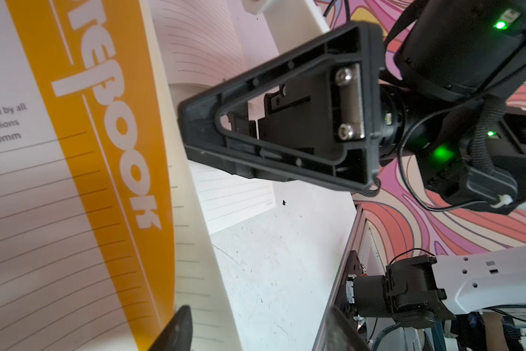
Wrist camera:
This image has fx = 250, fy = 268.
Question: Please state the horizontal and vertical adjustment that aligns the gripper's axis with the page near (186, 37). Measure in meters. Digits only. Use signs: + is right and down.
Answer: (-0.071, -0.095)

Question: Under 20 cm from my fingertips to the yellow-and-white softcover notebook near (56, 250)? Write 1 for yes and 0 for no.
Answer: 1

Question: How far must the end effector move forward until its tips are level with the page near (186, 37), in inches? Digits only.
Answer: 8.9

